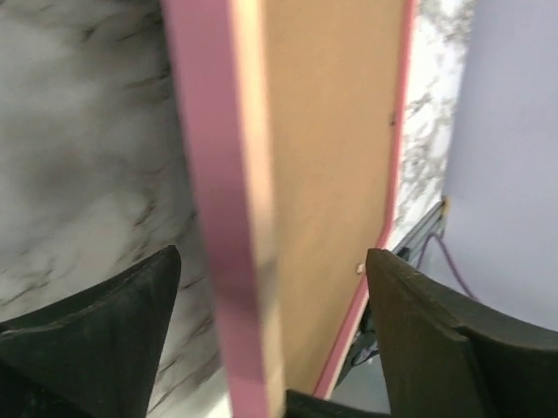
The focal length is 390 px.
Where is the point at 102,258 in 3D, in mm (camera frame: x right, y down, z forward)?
(-83, 23, 186)

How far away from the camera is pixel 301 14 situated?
18.3 cm

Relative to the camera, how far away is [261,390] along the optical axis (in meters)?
0.16

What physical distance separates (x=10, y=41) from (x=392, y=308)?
0.15 m

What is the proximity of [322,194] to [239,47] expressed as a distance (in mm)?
152

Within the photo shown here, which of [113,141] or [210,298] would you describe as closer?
[113,141]

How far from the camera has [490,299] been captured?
770mm

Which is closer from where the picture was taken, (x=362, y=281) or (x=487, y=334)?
(x=487, y=334)

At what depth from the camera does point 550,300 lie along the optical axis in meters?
0.70

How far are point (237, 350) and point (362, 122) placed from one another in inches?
8.01

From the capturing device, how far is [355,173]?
29.9 centimetres

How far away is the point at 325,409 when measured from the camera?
0.18 m

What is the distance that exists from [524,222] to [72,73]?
743 mm

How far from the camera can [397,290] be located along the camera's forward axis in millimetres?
107

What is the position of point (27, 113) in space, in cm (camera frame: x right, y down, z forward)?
(-9.2, -3.5, 14.6)

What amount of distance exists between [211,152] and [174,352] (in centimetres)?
17.2

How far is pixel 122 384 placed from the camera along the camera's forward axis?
100 mm

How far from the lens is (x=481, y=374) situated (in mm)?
63

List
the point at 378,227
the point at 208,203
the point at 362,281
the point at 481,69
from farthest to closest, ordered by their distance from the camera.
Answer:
1. the point at 481,69
2. the point at 378,227
3. the point at 362,281
4. the point at 208,203

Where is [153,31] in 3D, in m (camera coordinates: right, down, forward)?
(-0.056, -0.080, 0.177)

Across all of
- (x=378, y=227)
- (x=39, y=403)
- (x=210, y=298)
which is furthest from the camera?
(x=378, y=227)

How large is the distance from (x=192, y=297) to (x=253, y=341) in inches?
4.24

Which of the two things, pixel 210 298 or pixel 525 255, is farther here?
pixel 525 255
